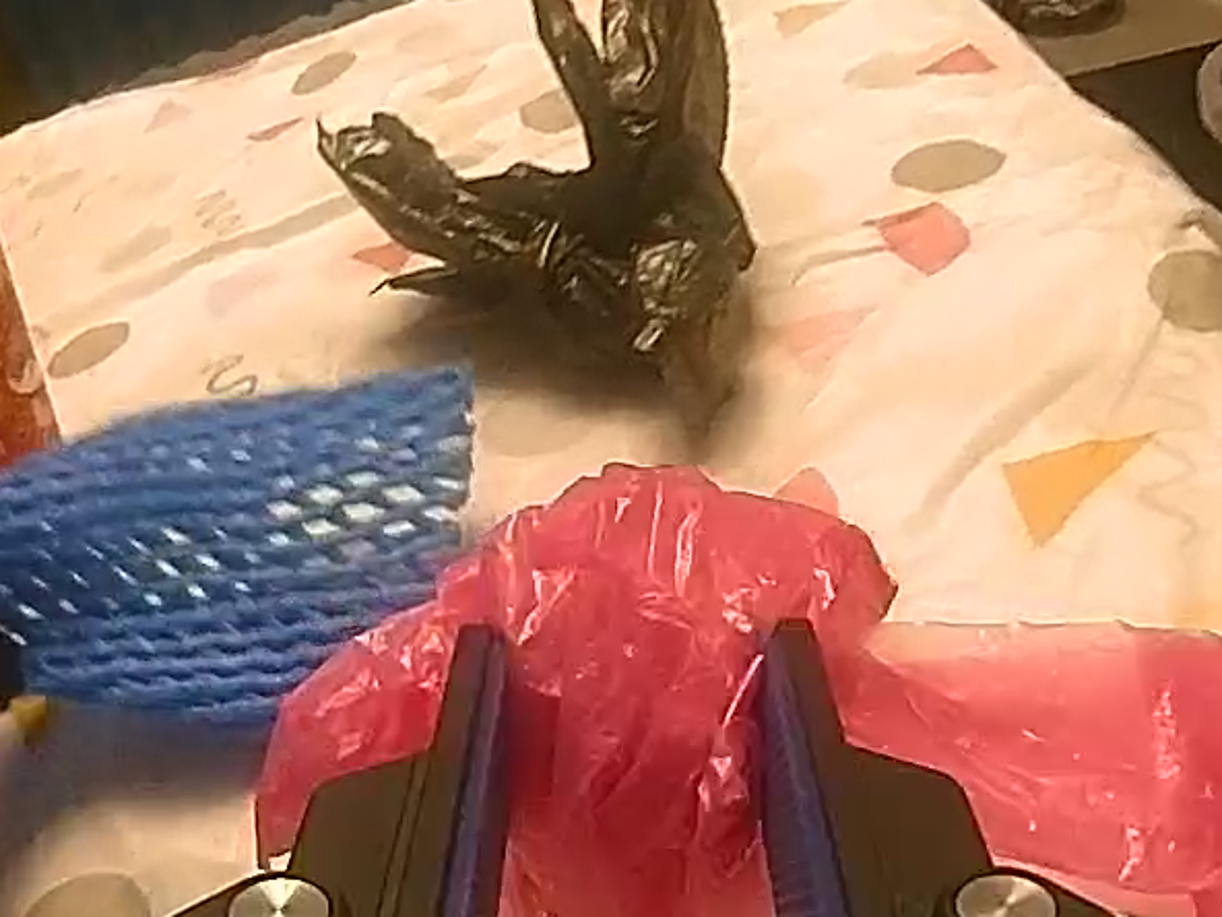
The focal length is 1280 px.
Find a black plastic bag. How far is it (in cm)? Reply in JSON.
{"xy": [634, 246], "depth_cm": 28.9}
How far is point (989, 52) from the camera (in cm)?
40.3
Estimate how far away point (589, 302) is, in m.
0.29
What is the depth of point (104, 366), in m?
0.39
